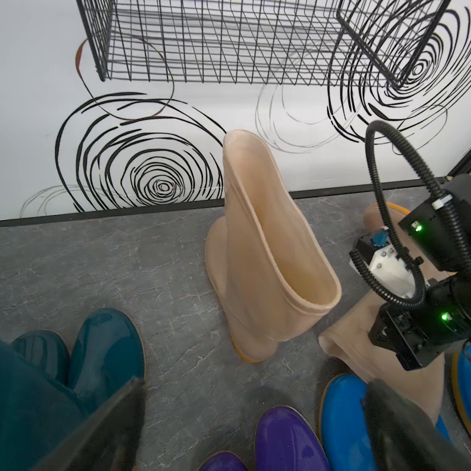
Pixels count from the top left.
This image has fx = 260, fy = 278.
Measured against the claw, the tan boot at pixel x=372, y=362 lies right.
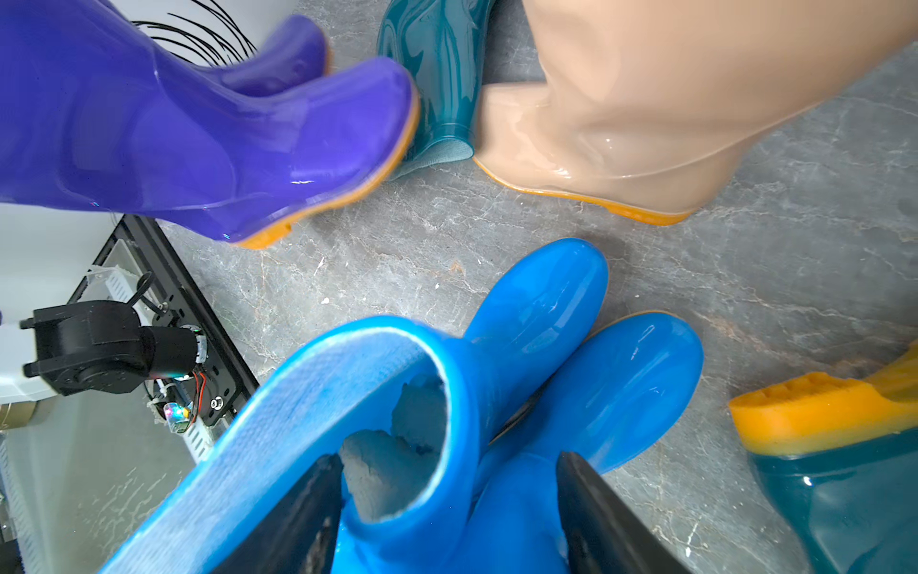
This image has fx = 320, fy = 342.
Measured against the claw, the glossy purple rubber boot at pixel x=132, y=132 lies left.
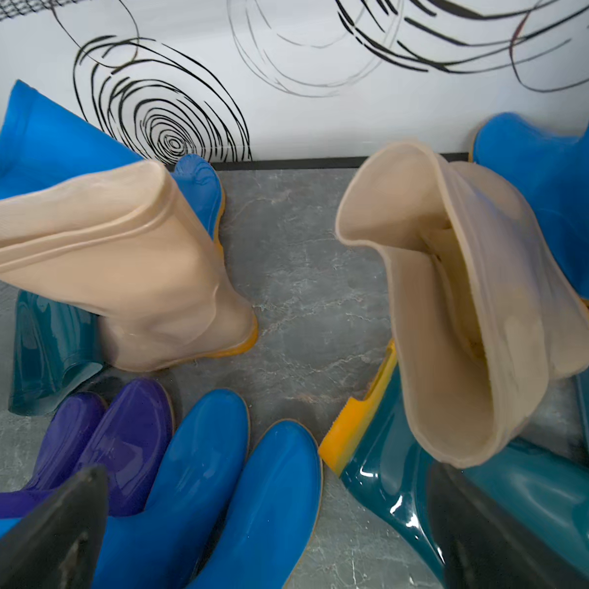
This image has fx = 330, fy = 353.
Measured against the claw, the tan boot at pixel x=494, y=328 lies right.
